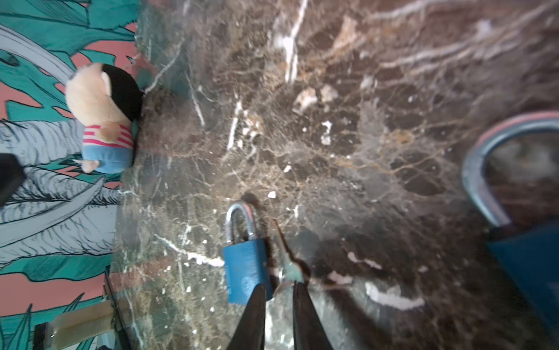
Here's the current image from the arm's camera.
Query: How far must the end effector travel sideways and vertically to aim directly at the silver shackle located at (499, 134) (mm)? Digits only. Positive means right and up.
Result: [72, 72]
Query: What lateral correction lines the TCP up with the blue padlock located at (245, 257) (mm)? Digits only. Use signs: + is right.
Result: -19
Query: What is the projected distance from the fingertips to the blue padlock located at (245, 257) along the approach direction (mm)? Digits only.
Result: 29
